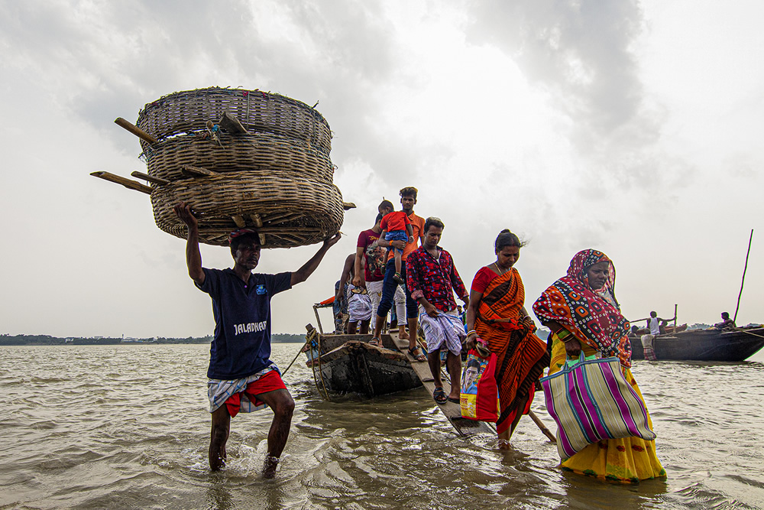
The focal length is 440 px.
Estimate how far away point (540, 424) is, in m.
4.355
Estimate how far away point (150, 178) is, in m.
3.055
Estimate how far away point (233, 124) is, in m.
3.186
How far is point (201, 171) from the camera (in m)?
3.127
